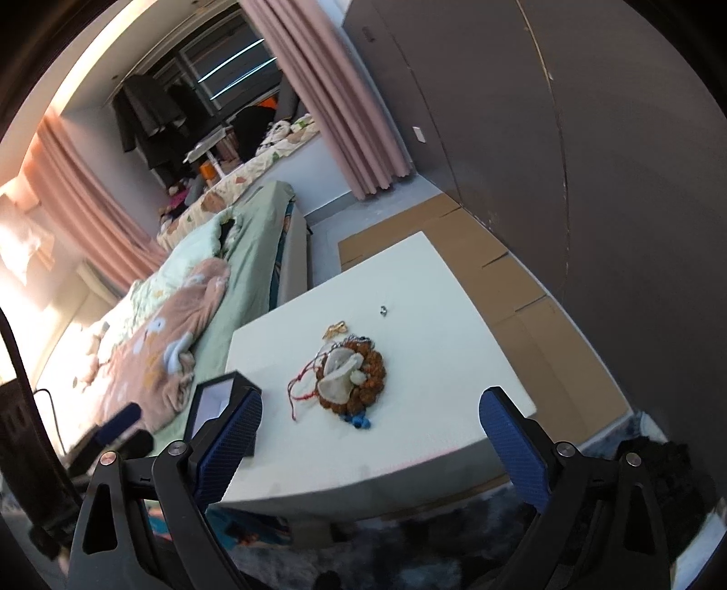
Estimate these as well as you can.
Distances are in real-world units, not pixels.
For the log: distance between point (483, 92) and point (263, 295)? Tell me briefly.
The distance separating point (483, 92) and point (263, 295) is roughly 34 inches.
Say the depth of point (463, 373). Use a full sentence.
From where the picture was taken, point (463, 373) is about 11 inches away.
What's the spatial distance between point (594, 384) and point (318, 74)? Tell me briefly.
The distance separating point (594, 384) and point (318, 74) is roughly 74 inches.
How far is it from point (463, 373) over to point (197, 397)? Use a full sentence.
Measured point to point, point (463, 373) and point (197, 397) are 16 inches apart.
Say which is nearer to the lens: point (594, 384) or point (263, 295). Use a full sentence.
Between point (594, 384) and point (263, 295), the one more in the foreground is point (594, 384).
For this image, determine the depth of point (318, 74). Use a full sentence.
The distance between the camera and point (318, 74) comes out to 45 inches.
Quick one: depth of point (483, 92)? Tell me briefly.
Point (483, 92) lies at roughly 21 inches from the camera.
